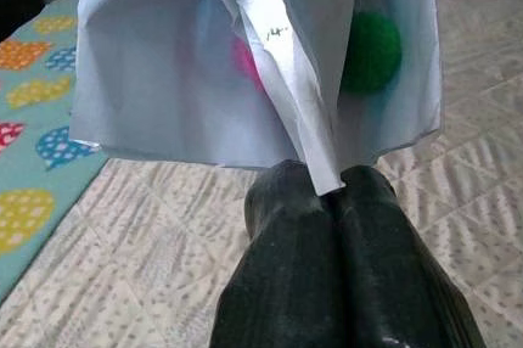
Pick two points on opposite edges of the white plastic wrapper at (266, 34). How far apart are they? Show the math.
Actual size ~ 8.0 cm
Edge pixels: (78, 34), (436, 34)
Size in pixels = 436 - 78 = 358 px
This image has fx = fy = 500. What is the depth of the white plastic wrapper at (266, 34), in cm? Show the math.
Depth = focal length * actual size / size in pixels = 500 * 8.0 / 358 = 11.2 cm
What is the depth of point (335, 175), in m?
0.083
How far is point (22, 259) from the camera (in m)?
0.610
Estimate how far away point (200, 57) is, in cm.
12.4
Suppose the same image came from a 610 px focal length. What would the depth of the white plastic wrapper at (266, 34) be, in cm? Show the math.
Depth = focal length * actual size / size in pixels = 610 * 8.0 / 358 = 13.6 cm
